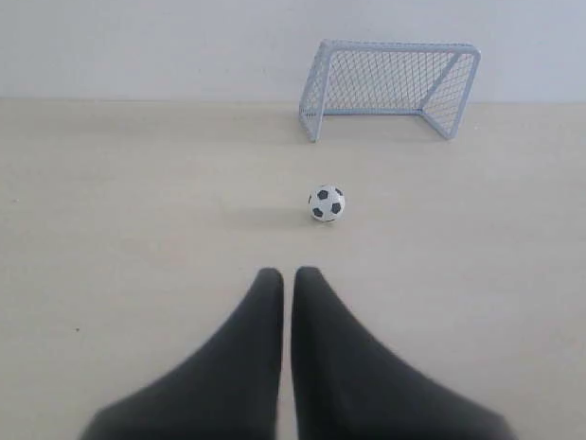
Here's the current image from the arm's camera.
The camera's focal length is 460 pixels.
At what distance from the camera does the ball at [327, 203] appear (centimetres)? Approximately 43.2 cm.
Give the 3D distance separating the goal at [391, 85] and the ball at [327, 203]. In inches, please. Approximately 12.7 in.
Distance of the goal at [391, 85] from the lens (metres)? Approximately 0.675 m.
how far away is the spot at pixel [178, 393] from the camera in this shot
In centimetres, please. Approximately 6.2 cm.
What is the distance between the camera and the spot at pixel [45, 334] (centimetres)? Approximately 32.1 cm.
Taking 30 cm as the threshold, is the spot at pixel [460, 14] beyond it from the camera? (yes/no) Yes.
